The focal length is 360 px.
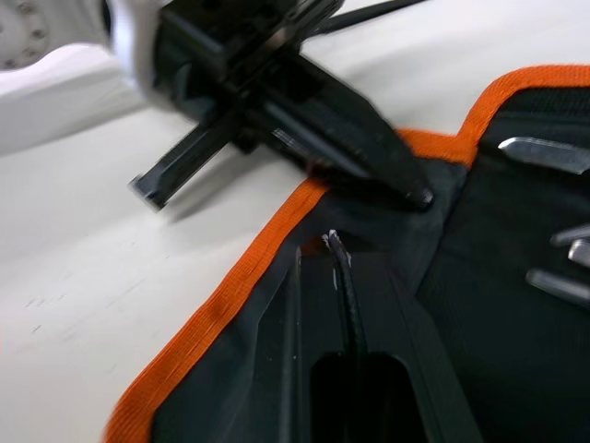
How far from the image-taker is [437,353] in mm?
58

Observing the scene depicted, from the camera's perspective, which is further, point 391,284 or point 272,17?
point 272,17

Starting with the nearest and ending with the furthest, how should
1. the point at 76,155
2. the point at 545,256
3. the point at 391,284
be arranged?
the point at 391,284 < the point at 545,256 < the point at 76,155

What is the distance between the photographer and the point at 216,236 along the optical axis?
13.9cm

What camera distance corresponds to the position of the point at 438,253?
0.377 ft

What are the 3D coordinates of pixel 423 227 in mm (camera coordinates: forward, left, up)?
(119, -42, -3)

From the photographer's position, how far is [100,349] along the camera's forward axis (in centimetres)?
11.9

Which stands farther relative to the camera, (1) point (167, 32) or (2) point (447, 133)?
(2) point (447, 133)

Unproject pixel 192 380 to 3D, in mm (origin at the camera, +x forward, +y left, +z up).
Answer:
(103, 29, -46)

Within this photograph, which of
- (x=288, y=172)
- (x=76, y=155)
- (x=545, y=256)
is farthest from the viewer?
(x=76, y=155)

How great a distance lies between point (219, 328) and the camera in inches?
4.34

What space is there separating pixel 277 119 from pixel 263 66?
0.018 m

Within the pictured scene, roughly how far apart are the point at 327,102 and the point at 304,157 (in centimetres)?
2.0

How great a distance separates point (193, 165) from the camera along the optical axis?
0.437 feet

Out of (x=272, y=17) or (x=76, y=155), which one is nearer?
(x=272, y=17)

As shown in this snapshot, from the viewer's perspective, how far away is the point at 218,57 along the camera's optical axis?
4.09 inches

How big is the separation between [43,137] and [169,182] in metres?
0.121

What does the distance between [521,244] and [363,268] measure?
6.8 cm

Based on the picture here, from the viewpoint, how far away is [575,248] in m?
0.103

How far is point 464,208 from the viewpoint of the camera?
12.3 centimetres

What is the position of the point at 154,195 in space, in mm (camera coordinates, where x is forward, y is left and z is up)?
(129, 50, 8)

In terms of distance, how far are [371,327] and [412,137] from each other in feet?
0.320

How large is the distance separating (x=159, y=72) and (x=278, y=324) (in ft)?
0.331
